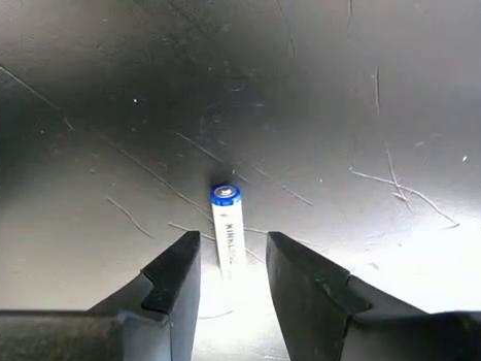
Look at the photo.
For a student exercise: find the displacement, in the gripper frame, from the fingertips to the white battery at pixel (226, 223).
Left: 0.2 cm, up: 0.4 cm and forward: 1.0 cm
